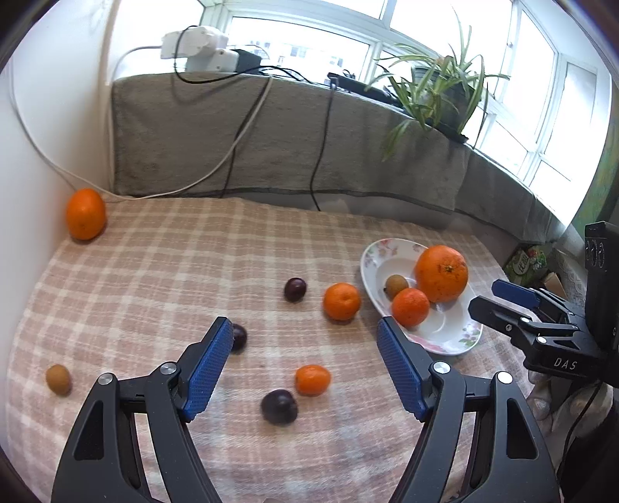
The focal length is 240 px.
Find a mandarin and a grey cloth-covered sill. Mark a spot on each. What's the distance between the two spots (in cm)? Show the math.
Mandarin: pixel (341, 301), depth ≈ 21.7 cm
Grey cloth-covered sill: pixel (271, 155), depth ≈ 33.5 cm
Offset across the image ≈ 21.3 cm
Depth offset = 33.5 − 21.7 = 11.8 cm
Straight-line distance = √(offset across the image² + depth offset²) = √(21.3² + 11.8²) = 24.4 cm
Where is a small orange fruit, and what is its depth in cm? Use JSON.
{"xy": [312, 380], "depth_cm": 16.0}
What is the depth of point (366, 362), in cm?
19.9
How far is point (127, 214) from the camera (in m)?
0.274
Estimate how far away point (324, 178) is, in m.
0.375
